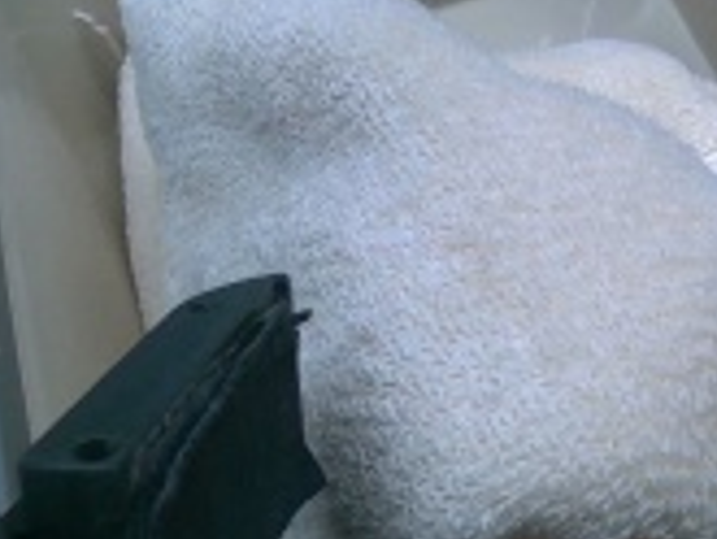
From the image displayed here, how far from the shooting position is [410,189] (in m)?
0.119

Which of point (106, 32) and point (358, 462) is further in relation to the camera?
point (106, 32)

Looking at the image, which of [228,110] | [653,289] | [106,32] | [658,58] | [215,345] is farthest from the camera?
[106,32]

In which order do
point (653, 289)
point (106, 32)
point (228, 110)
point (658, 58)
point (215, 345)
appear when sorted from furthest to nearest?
point (106, 32), point (658, 58), point (228, 110), point (653, 289), point (215, 345)

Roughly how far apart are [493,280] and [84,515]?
53 millimetres

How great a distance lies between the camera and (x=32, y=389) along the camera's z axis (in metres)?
0.173

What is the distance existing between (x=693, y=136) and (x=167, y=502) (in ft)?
0.596

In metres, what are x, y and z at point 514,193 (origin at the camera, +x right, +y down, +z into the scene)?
(0.020, -0.009, 0.115)

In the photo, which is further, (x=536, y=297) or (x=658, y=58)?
(x=658, y=58)

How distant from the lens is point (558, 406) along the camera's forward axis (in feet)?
0.315

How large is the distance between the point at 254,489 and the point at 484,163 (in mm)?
52

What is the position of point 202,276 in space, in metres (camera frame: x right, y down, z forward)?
(-0.026, 0.001, 0.173)

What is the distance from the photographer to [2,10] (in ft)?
0.764

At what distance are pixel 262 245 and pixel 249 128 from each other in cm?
2.8

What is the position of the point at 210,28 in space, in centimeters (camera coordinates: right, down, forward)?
(-2.4, -4.0, 16.6)

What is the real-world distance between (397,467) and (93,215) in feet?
0.557

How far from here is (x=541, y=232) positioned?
0.111 metres

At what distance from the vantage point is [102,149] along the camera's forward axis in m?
0.272

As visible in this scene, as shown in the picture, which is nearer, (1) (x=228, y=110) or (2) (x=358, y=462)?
(2) (x=358, y=462)

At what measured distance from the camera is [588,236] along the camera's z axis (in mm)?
110

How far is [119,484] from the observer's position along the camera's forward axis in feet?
0.224

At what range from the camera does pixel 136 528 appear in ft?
0.227
